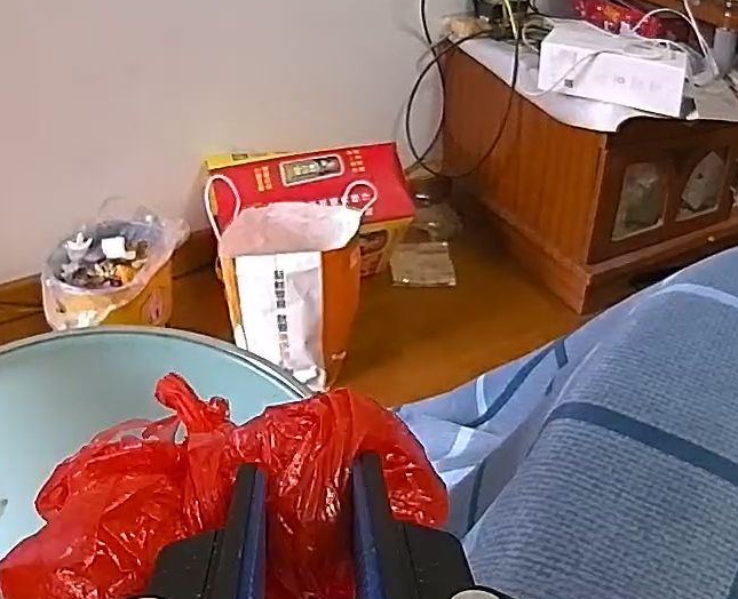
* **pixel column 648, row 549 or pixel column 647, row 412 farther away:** Pixel column 647, row 412
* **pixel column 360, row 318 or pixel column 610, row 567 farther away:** Pixel column 360, row 318
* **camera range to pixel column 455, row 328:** 1.27 meters
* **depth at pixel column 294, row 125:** 1.37 meters
